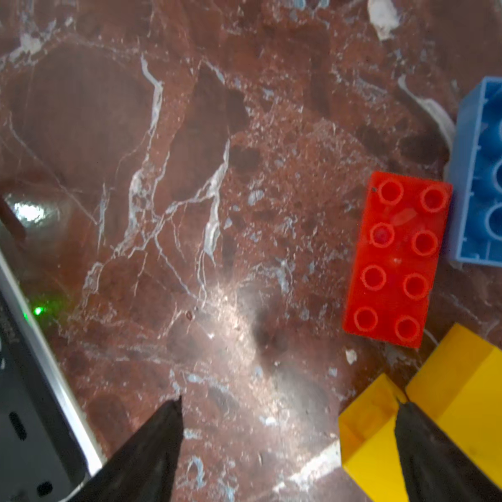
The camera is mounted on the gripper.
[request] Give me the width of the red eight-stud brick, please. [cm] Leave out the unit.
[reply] 3.2
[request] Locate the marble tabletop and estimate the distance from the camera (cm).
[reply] column 154, row 174, 14.8 cm
